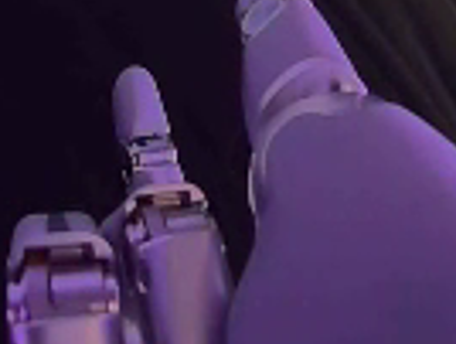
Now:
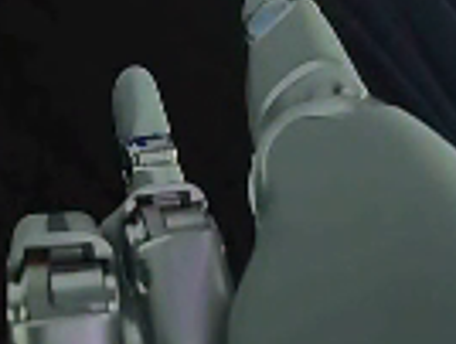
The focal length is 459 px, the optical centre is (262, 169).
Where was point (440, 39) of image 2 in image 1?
[437, 25]
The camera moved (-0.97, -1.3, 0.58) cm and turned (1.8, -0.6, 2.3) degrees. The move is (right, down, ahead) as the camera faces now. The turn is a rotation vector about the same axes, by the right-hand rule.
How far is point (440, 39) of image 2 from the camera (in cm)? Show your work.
Same point in image 1: (437, 25)
Lens distortion: too large to triangulate
Depth ≈ 136.7 cm
